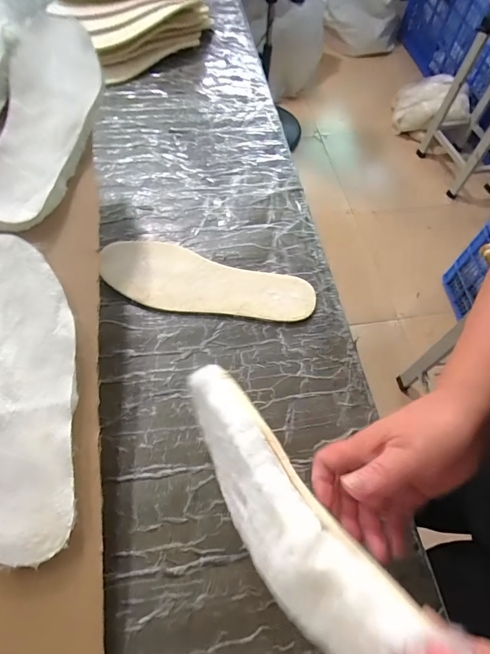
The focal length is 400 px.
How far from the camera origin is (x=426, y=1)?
1.939 metres

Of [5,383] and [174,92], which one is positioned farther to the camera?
[174,92]

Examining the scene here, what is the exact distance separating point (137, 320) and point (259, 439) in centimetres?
24.3

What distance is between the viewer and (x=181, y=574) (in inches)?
13.87

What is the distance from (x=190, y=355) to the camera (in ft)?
1.481

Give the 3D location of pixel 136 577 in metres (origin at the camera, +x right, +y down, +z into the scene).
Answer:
(-0.094, 0.216, 0.350)

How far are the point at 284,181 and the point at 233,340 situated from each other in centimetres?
27.1

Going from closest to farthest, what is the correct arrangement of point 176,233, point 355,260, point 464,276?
1. point 176,233
2. point 464,276
3. point 355,260

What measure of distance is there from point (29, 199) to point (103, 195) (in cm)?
18.8

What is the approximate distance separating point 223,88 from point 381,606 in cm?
73.9

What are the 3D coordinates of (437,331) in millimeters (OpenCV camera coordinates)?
(646, 14, 1363)

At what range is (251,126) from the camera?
0.642 metres

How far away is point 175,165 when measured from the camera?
591 millimetres

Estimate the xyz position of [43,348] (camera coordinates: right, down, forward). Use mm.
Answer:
(-175, 18, 342)

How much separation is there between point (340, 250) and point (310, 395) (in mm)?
1347

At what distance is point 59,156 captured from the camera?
40.0 centimetres

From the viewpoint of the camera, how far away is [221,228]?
0.544m

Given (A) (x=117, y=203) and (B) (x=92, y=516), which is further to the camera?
(A) (x=117, y=203)

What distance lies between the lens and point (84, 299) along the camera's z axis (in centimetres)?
37.8

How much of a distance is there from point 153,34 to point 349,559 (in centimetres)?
82.5

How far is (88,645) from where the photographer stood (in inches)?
12.02

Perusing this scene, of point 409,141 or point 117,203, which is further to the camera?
point 409,141

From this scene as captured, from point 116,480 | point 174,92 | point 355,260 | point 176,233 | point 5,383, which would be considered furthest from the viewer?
point 355,260
